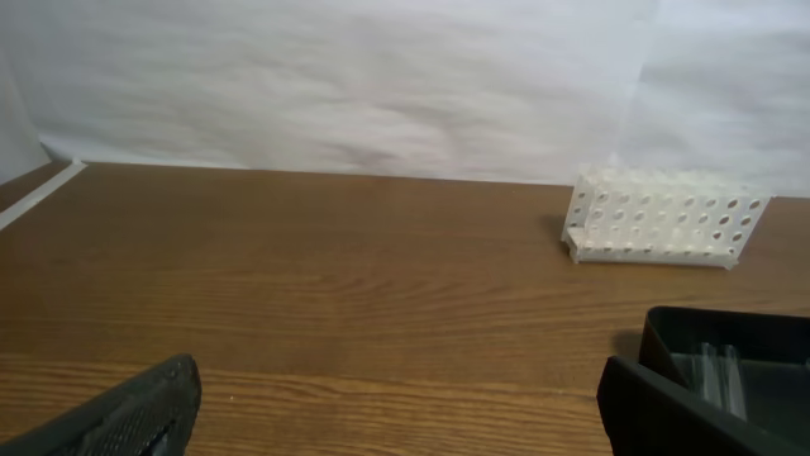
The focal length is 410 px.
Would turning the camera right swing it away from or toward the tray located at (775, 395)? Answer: toward
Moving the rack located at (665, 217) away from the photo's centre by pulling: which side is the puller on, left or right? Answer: right
